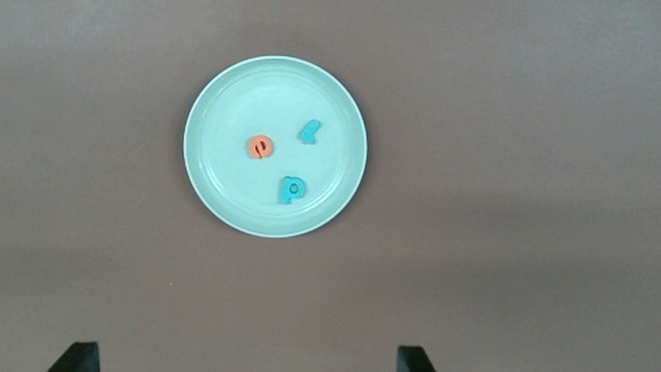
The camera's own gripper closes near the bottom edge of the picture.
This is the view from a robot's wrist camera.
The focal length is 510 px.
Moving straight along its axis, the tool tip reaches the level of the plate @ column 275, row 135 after 0.410 m.
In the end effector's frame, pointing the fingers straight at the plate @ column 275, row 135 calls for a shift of 0.003 m to the right and 0.055 m up.
